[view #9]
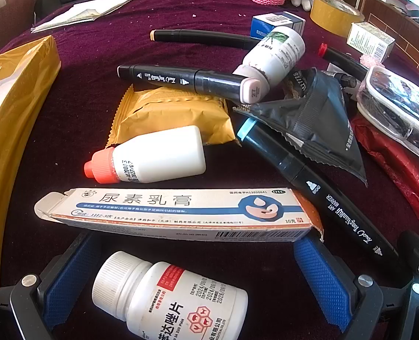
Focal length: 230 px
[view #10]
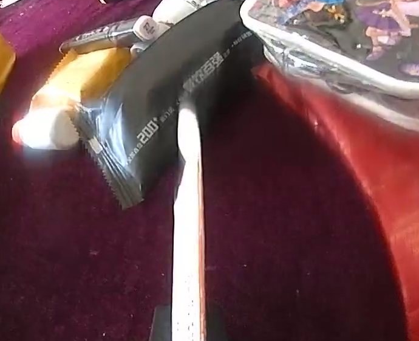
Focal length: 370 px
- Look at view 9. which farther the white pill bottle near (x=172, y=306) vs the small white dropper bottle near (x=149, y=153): The small white dropper bottle
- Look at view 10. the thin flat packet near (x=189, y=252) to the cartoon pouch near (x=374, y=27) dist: 95 millimeters
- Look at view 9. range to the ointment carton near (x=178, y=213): 90 millimeters
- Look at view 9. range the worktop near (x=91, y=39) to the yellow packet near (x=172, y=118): 246 millimeters
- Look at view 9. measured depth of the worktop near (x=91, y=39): 250 millimeters
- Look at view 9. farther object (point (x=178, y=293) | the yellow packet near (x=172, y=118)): The yellow packet near (x=172, y=118)
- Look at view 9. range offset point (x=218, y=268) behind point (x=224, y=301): 29 millimeters
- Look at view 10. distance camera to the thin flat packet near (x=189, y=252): 109 millimeters
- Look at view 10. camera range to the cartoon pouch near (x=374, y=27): 111 millimeters
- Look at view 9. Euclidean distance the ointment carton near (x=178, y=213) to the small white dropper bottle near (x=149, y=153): 38 millimeters
